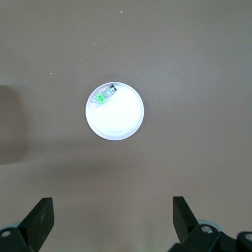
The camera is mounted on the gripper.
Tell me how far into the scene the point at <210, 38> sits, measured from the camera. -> 0.645 metres
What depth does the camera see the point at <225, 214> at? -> 0.702 metres
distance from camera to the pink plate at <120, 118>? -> 0.664 metres
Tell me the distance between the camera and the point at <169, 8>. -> 0.636 metres
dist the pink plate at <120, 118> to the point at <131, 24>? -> 0.299 metres
